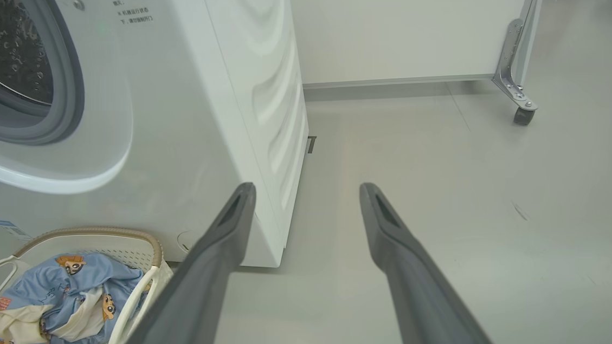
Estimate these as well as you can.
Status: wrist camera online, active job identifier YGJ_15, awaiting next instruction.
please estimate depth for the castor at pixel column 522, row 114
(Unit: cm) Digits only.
77.6

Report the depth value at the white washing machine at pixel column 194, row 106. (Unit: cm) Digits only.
27.0

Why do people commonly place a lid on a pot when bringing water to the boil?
A lid keeps the heat in, so the water boils sooner.

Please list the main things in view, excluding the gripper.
Washing machine, basket, clothes, white panel, castor, floor

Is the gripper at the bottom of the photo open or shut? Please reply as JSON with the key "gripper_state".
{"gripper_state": "open"}

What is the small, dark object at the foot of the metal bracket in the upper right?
It is a castor.

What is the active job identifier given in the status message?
YGJ_15

